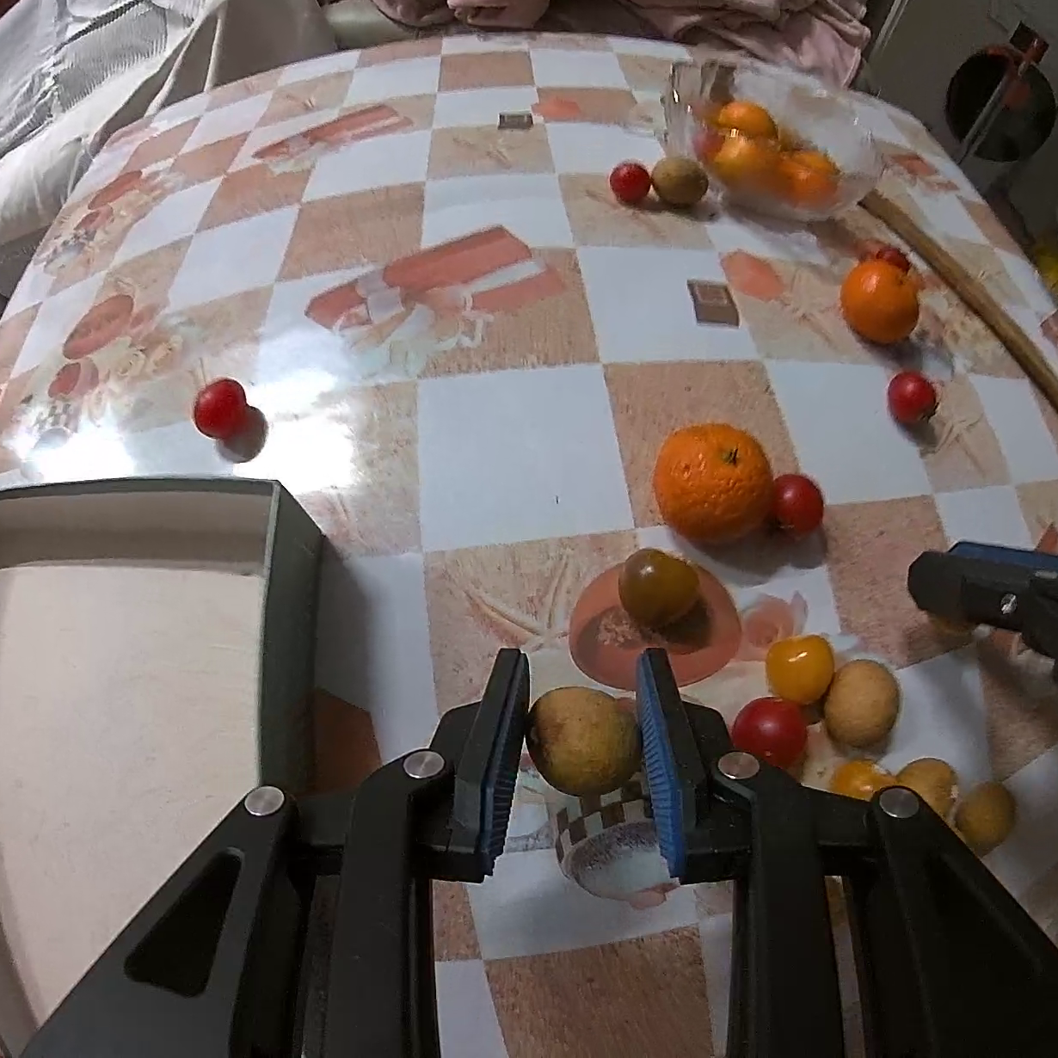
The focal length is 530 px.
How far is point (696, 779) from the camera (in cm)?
7.6
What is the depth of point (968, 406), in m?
0.206
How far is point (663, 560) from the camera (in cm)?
14.3
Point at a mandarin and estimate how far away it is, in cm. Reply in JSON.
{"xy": [713, 477], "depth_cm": 14.3}
